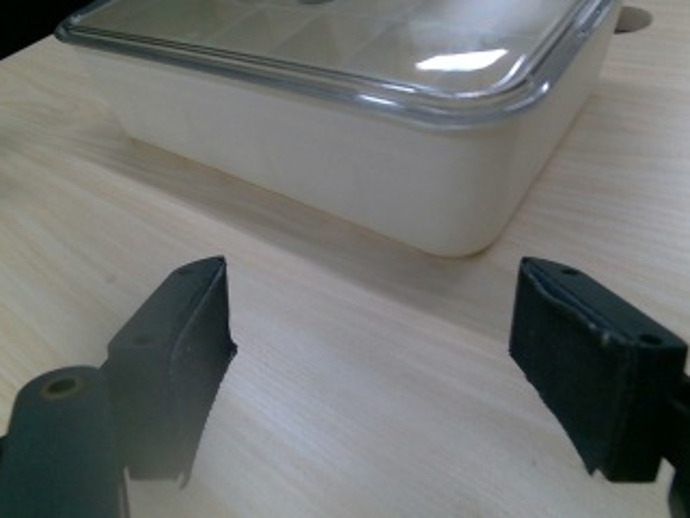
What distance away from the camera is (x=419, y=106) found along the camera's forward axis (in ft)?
0.526

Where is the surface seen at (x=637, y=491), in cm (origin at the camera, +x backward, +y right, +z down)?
(-14.1, 8.6, 6.9)

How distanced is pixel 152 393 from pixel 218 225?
19.9 centimetres

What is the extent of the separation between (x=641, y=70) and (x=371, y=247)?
0.224 m

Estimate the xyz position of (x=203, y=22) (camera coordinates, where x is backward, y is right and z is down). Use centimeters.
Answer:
(-35.2, -10.8, -18.0)

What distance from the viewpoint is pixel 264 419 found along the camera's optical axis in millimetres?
177

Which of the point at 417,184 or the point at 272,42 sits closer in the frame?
the point at 417,184

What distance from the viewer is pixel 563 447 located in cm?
15.6

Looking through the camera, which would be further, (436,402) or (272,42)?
(272,42)

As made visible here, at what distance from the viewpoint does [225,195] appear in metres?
0.274

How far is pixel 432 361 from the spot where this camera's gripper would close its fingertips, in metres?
0.084

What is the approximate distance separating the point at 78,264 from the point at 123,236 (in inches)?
1.10

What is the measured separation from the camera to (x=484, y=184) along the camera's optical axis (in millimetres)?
181

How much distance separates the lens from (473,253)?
0.218m

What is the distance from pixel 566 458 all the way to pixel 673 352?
0.104 m

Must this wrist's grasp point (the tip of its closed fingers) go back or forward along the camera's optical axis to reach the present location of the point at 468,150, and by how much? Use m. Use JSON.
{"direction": "forward", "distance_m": 0.052}

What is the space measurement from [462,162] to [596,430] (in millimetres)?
112

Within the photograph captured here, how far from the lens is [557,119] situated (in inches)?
8.91

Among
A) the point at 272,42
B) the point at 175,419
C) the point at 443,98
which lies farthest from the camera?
the point at 272,42

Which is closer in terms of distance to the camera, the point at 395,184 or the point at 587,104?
the point at 395,184

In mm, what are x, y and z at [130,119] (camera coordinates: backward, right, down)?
(-301, -141, -91)

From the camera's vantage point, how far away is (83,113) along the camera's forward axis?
1.237 feet

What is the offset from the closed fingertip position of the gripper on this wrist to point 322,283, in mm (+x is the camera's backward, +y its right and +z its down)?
(-106, -16, 5)

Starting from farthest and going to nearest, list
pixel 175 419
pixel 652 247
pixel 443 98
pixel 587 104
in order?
pixel 587 104, pixel 652 247, pixel 443 98, pixel 175 419

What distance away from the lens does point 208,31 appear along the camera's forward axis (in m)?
0.348

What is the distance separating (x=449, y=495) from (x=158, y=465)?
110mm

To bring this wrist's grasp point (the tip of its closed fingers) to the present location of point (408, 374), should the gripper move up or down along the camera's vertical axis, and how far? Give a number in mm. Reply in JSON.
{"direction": "down", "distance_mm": 38}
